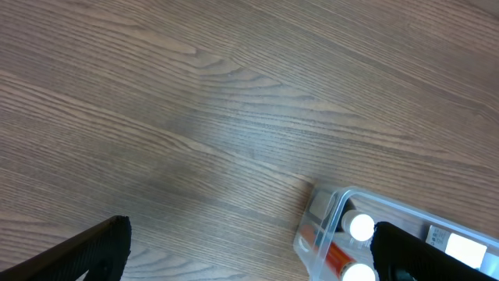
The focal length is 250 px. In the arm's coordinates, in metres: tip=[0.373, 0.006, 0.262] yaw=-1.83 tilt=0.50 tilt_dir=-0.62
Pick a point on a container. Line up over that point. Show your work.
Container: pixel (328, 196)
Going straight down, the gripper lands at: (213, 166)
Offset right in the image ≈ 0.162 m
Offset up in the image ≈ -0.042 m
Image right, in the arm's axes = (cos(yaw), sin(yaw)) = (cos(-1.83), sin(-1.83)) = (-0.256, -0.967)
Image up, in the arm's axes = (-sin(yaw), cos(yaw)) = (0.967, -0.256)
Move = offset right × image right + offset up × image up = 0.162 × (-0.256, -0.967) + (-0.042) × (0.967, -0.256) = (-0.082, -0.146) m
Target = tip + move = (0.373, 0.006) + (-0.082, -0.146) = (0.291, -0.140) m
Length of the move = √((-0.082)² + (-0.146)²) = 0.167 m
Lined up to begin with (within 0.02 m)? 0.167 ≥ 0.02, so no
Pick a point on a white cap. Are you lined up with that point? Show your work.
White cap: pixel (357, 222)
Going straight down, the gripper lands at: (213, 166)
Offset right in the image ≈ 0.149 m
Offset up in the image ≈ -0.051 m
Image right, in the arm's axes = (cos(yaw), sin(yaw)) = (cos(-1.83), sin(-1.83)) = (-0.256, -0.967)
Image up, in the arm's axes = (-sin(yaw), cos(yaw)) = (0.967, -0.256)
Move = offset right × image right + offset up × image up = 0.149 × (-0.256, -0.967) + (-0.051) × (0.967, -0.256) = (-0.087, -0.131) m
Target = tip + move = (0.373, 0.006) + (-0.087, -0.131) = (0.286, -0.125) m
Length of the move = √((-0.087)² + (-0.131)²) = 0.157 m
Lined up (within 0.02 m)? 0.157 ≥ 0.02, so no
